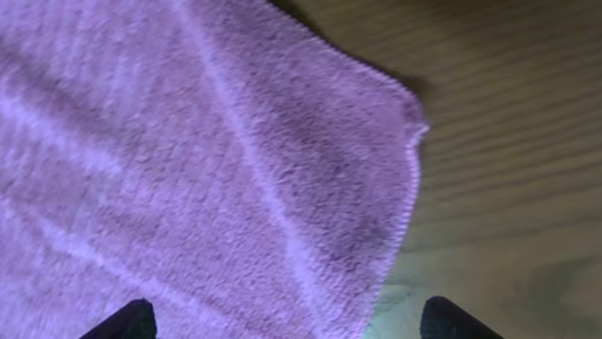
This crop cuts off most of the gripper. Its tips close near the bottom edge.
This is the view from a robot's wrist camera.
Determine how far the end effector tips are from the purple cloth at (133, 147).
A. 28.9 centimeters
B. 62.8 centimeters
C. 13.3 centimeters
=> C. 13.3 centimeters
